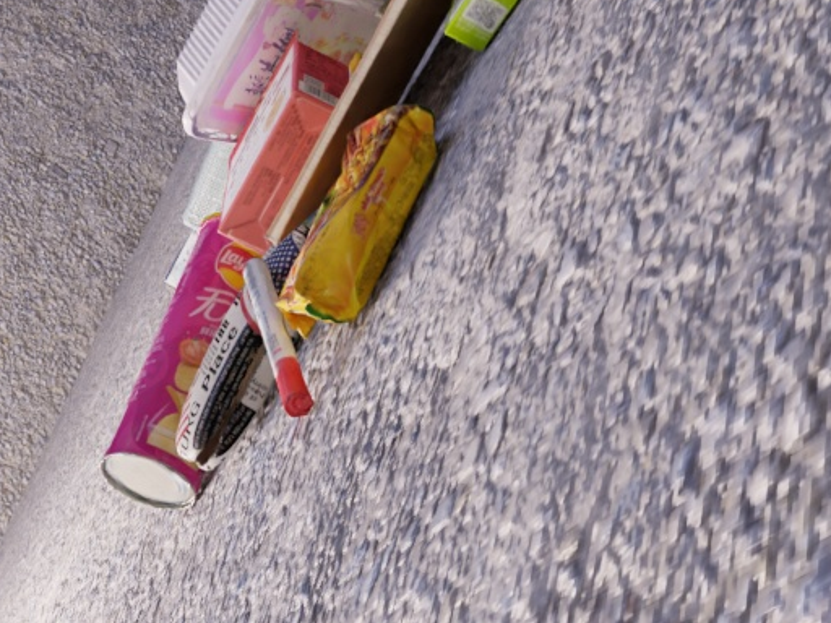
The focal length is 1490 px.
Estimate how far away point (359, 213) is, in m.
0.793
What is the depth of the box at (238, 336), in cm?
93.1
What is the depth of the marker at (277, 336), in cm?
84.7
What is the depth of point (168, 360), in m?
1.014
